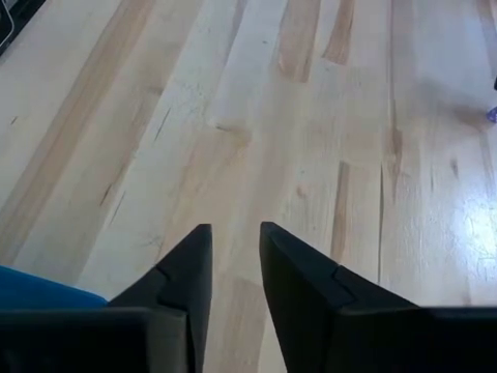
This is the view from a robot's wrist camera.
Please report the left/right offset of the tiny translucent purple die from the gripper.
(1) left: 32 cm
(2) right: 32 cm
2
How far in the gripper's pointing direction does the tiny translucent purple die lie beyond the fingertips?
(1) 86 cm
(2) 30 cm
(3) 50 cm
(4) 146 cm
2
